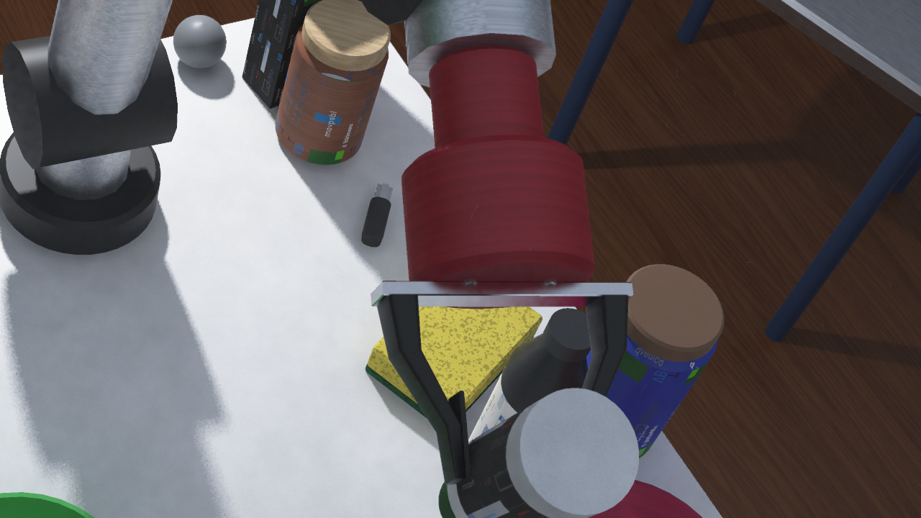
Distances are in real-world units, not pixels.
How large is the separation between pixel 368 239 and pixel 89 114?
0.778 feet

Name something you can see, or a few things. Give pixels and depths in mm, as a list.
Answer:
- ball (199, 41): 1181 mm
- plug (377, 216): 1149 mm

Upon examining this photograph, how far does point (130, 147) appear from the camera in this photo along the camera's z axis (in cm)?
102.8

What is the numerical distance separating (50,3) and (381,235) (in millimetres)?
1124

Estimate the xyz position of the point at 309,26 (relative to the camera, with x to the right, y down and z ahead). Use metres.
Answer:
(-0.105, -0.161, 1.101)

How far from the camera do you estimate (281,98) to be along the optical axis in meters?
1.165

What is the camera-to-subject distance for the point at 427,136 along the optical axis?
1.229 m

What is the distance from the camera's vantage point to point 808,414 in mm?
2009

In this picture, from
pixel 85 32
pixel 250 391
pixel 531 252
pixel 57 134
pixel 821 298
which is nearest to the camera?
pixel 531 252

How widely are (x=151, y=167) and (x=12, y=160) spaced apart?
0.092 metres

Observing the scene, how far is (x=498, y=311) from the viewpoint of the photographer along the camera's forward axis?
110.5 centimetres

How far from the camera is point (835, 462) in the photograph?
197.3 centimetres

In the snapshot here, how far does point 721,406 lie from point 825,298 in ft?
0.869

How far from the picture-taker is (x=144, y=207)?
3.535 ft

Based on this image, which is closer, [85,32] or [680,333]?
[85,32]

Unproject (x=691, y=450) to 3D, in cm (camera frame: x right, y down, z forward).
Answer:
(28.0, 23.2, 192.7)

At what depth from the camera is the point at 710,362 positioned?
2020 millimetres

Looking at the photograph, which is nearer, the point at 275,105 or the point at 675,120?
the point at 275,105
